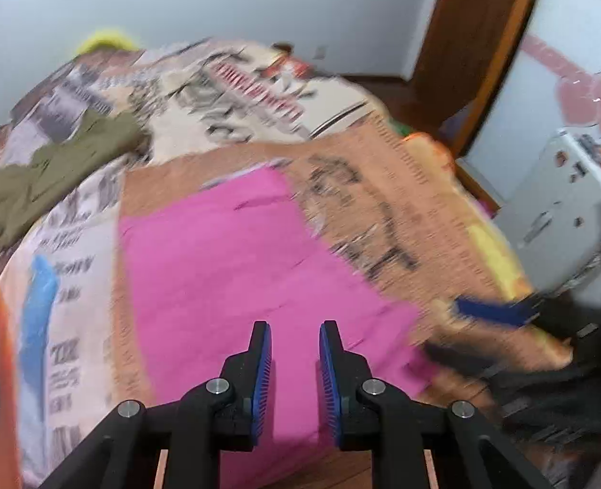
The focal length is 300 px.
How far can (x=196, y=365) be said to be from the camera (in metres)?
0.153

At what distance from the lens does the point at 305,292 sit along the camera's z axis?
0.202 meters

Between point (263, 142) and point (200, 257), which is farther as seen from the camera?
point (263, 142)

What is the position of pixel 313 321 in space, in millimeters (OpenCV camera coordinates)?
(8, 49, 182)

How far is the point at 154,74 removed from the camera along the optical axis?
1.652 feet

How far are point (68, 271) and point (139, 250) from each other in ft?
0.303

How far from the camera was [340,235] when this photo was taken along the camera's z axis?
28.6 cm

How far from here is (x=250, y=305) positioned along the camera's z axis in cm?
18.9

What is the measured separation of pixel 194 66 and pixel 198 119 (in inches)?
9.48

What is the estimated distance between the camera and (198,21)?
1.093 metres

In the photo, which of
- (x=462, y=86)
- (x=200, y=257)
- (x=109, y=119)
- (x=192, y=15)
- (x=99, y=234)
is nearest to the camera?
(x=200, y=257)

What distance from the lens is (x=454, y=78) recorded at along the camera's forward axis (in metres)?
1.629

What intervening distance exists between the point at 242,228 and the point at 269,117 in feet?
0.948

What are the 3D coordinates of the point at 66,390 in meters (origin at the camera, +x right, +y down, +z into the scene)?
(-0.156, 0.096, 0.131)

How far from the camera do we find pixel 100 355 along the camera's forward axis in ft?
0.517

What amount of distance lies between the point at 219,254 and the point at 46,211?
288 millimetres

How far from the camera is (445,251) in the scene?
318 mm

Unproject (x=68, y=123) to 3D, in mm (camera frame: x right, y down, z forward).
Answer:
(-474, -255, 426)

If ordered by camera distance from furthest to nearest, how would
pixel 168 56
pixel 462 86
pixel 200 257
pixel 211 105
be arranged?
pixel 462 86, pixel 168 56, pixel 211 105, pixel 200 257

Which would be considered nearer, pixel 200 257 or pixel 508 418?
pixel 508 418

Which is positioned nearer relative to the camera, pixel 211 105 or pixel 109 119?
pixel 109 119

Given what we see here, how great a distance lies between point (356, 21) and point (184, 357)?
208.3 cm

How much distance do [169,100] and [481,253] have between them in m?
0.581
